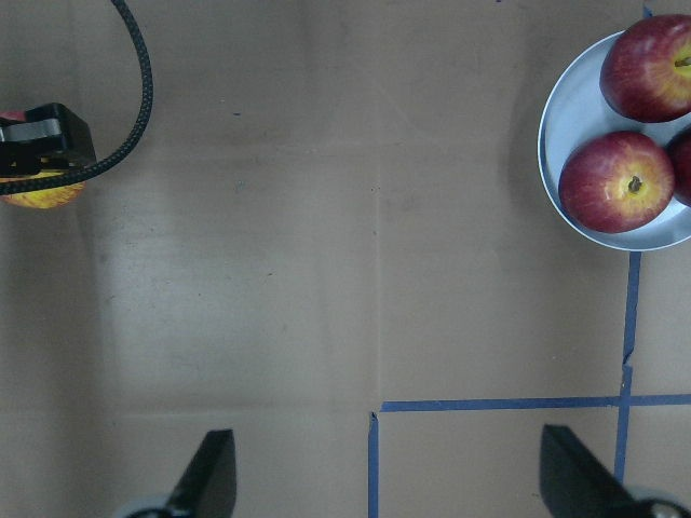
Checking: how far is point (316, 365) from my camera right now in m? Answer: approximately 0.463 meters
Guess how far point (99, 225) is from the lens. [m] Answer: approximately 0.441 meters
How far off is point (118, 139) from whoever took this picture in m? Answer: approximately 0.430 meters
Find the depth of point (245, 62). [m] Answer: approximately 0.421 meters
What's the depth of point (39, 71) in this frame in m? Answer: approximately 0.420 meters
Tell me how far into the scene point (518, 215) sits, measured from the camera. [m] Answer: approximately 0.443 meters
